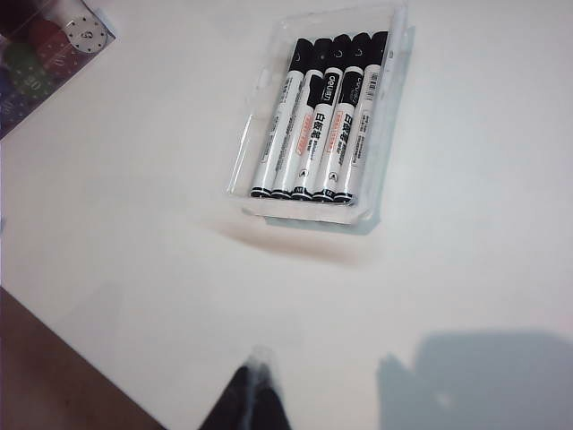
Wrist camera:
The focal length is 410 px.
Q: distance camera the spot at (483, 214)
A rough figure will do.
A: Around 0.24m
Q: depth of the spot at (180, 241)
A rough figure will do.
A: Around 0.32m
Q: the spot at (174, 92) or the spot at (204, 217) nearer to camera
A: The spot at (204, 217)
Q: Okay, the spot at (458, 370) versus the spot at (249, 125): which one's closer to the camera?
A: The spot at (458, 370)
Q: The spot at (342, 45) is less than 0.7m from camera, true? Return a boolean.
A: True
